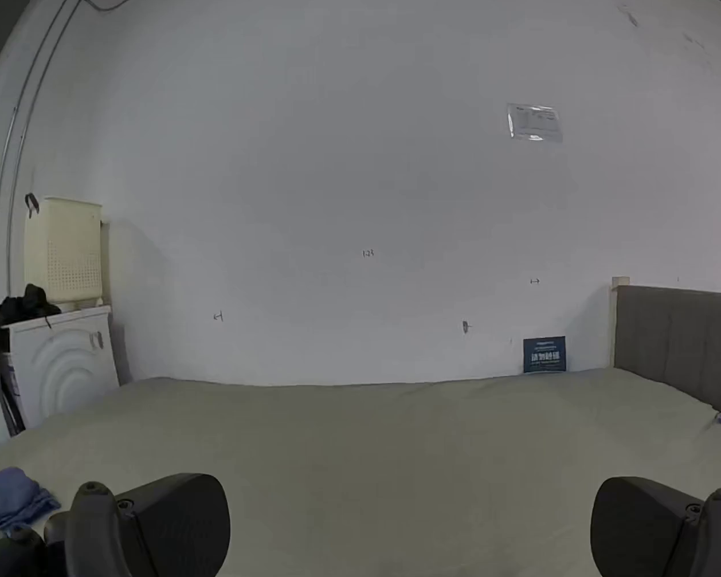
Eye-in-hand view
Operator: Okay, how far behind point [298, 514] does point [579, 167] sit?
(A) 0.595 m (B) 0.286 m
Robot: (A) 0.595 m
Operator: How much distance separates the camera from point [567, 235]?
(A) 1.044 m (B) 0.570 m
Robot: (A) 1.044 m
Operator: Does point [414, 439] lie beyond 0.4 m of the camera?
(A) Yes (B) No
Robot: (A) Yes
Operator: does the camera sit more than 0.9 m from point [208, 114]
(A) Yes (B) No
Robot: (A) Yes
Operator: In this photo, does point [224, 93] lie less than 2 m from the point the shot was taken from?
(A) No (B) Yes
Robot: (B) Yes
Operator: How far off is point [581, 376] from whoever took this picture?
(A) 0.889 m (B) 0.213 m (C) 0.436 m (D) 0.105 m
Robot: (A) 0.889 m
